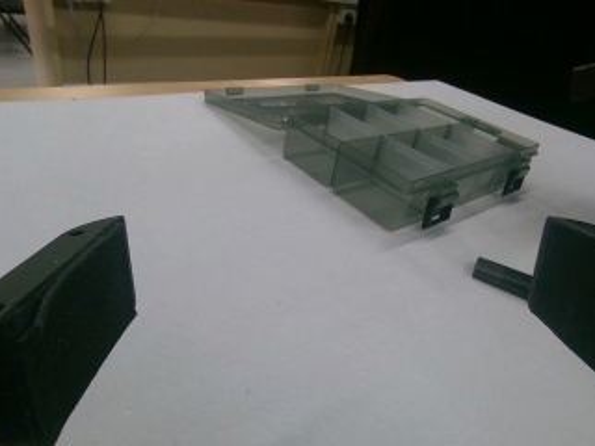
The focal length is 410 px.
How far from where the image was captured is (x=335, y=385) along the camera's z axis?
170mm

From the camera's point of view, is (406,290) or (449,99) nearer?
(406,290)

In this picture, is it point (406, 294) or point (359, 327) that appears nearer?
point (359, 327)

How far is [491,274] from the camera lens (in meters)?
0.246

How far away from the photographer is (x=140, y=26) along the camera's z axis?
4.718 ft

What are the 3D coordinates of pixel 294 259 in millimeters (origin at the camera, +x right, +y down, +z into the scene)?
(-2, 21, 237)

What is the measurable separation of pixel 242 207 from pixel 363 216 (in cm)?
8.6

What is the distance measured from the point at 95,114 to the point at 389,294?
11.91 inches

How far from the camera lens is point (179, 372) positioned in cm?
16.2

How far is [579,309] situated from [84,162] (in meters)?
0.300

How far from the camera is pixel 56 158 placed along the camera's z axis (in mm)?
283

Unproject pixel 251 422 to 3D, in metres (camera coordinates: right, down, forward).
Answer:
(-0.017, 0.075, 0.151)

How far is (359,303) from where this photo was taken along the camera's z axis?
0.215 meters

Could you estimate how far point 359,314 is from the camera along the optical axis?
208 mm

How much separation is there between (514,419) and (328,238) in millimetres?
136

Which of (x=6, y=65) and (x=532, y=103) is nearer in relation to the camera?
(x=532, y=103)

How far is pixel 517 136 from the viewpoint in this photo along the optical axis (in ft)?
1.240

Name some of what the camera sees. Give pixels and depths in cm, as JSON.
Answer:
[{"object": "box", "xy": [396, 155], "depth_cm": 31.3}, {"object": "stick", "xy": [501, 275], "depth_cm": 24.5}]
